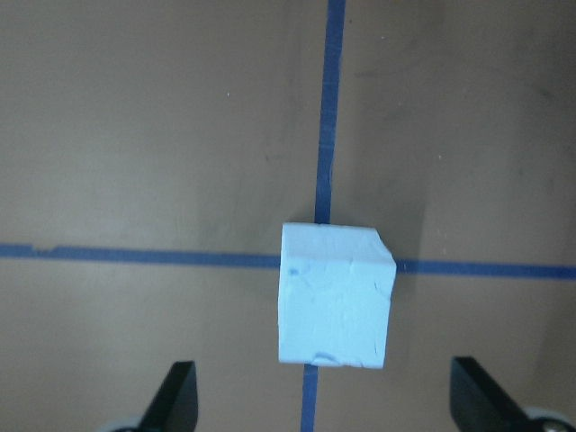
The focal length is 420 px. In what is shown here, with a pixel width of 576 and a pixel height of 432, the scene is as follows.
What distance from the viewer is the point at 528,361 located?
299 mm

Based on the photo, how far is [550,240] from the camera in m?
0.27

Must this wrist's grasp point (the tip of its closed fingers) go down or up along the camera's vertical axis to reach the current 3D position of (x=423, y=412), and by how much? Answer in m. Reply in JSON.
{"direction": "down", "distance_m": 0.089}

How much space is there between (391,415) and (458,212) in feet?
0.53

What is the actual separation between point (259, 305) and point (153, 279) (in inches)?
2.88

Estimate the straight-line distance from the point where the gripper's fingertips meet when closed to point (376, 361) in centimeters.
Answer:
7.9

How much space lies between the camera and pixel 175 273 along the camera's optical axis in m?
0.28

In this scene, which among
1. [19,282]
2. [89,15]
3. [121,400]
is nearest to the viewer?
[89,15]

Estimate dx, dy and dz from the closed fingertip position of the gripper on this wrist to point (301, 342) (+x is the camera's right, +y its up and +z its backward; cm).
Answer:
(-0.6, -1.0, -6.4)

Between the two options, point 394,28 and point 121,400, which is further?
point 121,400

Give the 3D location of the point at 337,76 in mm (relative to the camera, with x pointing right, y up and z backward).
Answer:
(28, 82, -245)

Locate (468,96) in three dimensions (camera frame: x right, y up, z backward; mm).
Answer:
(106, 71, -249)

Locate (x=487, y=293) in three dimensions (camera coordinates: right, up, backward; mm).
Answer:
(134, -53, -284)

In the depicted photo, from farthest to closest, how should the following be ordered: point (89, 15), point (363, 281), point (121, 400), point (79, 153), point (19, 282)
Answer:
1. point (121, 400)
2. point (19, 282)
3. point (79, 153)
4. point (89, 15)
5. point (363, 281)

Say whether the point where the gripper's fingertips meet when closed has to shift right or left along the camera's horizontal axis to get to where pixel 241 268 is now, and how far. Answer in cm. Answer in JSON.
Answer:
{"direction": "left", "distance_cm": 4.4}

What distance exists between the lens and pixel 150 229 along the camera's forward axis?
271 mm

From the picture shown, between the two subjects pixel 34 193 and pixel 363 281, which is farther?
pixel 34 193

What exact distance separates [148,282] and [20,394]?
0.14m

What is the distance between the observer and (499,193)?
10.44 inches

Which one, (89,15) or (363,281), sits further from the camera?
(89,15)

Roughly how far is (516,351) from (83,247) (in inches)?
12.06

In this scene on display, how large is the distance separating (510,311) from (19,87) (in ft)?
1.13

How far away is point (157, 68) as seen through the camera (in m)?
0.24

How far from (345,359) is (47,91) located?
23.1cm

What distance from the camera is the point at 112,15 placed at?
0.24 meters

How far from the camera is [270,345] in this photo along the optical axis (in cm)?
29.5

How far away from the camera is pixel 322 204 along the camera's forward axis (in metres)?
0.27
